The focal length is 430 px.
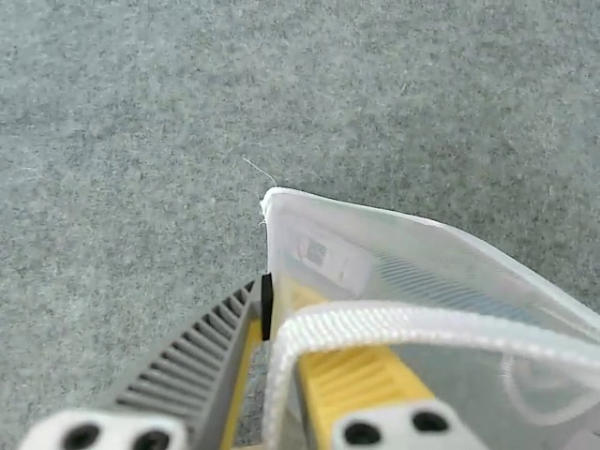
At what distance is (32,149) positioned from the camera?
27.1cm

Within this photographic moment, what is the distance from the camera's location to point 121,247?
272 mm

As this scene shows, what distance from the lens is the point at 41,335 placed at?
26.3 centimetres

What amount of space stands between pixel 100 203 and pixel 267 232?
4.24 inches

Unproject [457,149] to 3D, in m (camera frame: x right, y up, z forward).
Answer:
(0.117, 0.049, 0.298)

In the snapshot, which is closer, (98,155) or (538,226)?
(98,155)

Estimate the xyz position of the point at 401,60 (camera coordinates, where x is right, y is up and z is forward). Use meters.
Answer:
(0.078, 0.111, 0.299)

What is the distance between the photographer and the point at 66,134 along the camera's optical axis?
27.4 cm

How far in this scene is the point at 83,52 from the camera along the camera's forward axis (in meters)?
0.279

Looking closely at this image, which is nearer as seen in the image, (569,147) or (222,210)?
(222,210)

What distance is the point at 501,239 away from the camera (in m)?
0.297

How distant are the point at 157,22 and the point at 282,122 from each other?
10.6 cm

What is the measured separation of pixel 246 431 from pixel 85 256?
150 millimetres

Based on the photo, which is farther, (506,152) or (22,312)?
(506,152)

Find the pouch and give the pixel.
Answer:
(441,272)

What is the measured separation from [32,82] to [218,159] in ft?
0.419

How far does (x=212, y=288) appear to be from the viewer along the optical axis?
27.5cm

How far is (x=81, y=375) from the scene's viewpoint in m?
0.263
